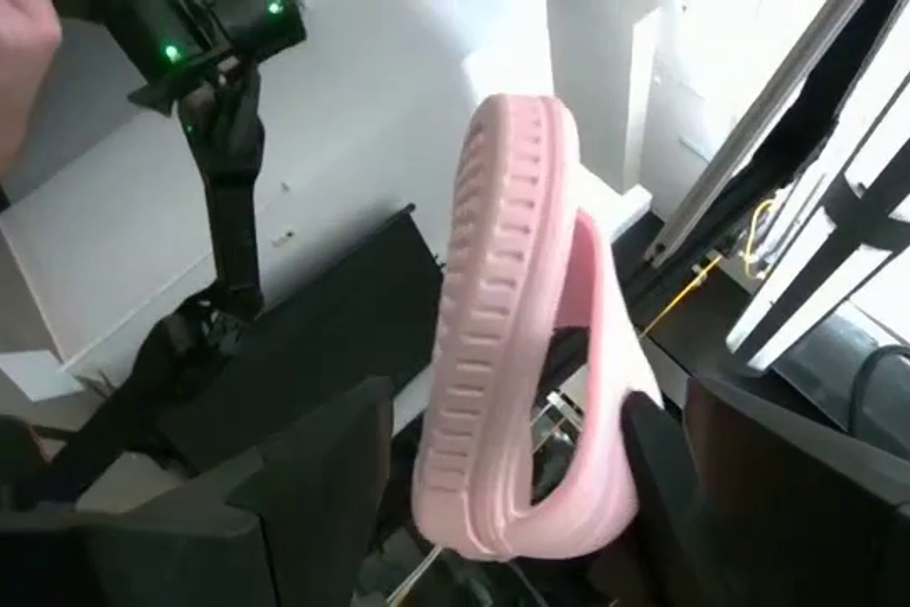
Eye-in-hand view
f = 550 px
What's the depth of the pink slide at (529, 285) in this frame?
A) 0.028 m
B) 0.068 m
C) 0.105 m
D) 0.044 m
Answer: C) 0.105 m
The pink slide at (529, 285): does the gripper go up or down in its camera picture to point straight at it?
A) down
B) up
Answer: B) up
